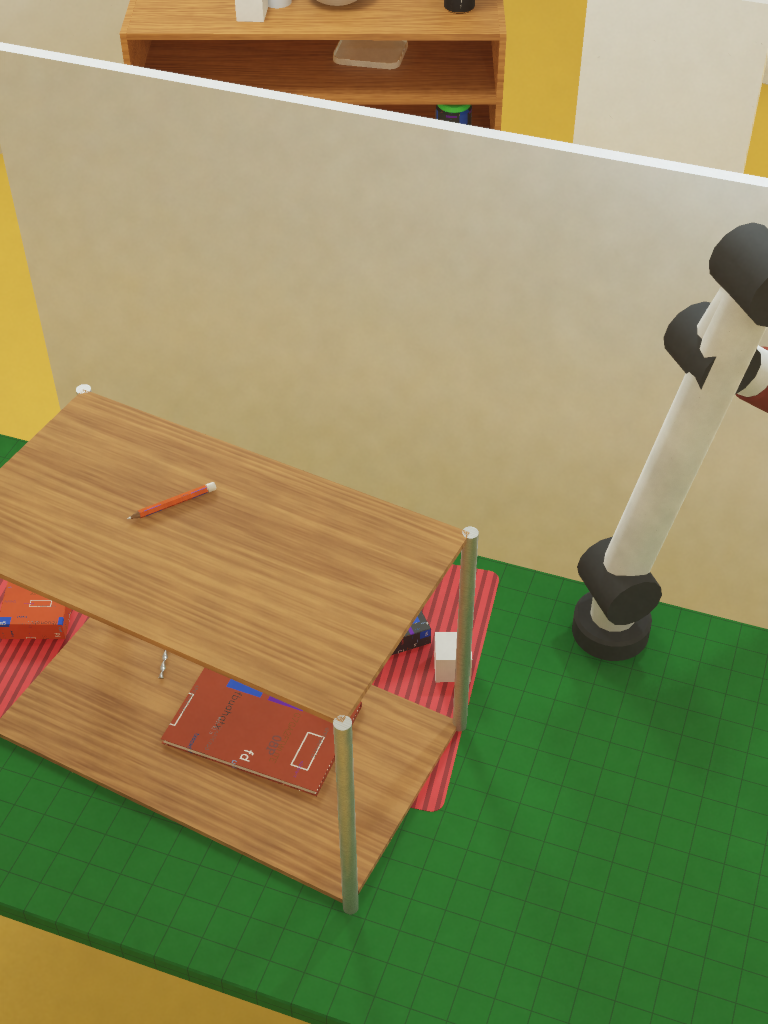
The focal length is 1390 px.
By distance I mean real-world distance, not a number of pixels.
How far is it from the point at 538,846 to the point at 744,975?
242 mm

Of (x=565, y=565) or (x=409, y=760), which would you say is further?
(x=565, y=565)

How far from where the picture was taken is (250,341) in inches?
82.85

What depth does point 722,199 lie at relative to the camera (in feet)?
5.489

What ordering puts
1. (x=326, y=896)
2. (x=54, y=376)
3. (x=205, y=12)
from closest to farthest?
(x=326, y=896)
(x=54, y=376)
(x=205, y=12)

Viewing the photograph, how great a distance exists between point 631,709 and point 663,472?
0.972 ft

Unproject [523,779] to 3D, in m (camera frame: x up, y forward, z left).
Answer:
(-0.297, 1.538, -0.155)

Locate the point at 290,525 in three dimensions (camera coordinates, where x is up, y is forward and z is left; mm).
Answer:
(-13, 1369, 92)

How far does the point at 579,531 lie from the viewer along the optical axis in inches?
84.29

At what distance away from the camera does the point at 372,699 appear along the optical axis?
160.6cm

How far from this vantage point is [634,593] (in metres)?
1.578

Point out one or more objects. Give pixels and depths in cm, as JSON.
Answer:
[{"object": "book", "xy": [254, 733], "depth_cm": 156.2}, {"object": "box", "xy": [31, 616], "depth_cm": 167.0}]

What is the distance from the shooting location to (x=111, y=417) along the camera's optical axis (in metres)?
1.484

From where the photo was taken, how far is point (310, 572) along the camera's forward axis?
132.5 centimetres

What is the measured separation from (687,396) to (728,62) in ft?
5.169

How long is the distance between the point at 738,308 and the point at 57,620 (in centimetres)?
86.6

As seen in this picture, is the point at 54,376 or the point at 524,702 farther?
the point at 54,376

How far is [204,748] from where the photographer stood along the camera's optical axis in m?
1.548
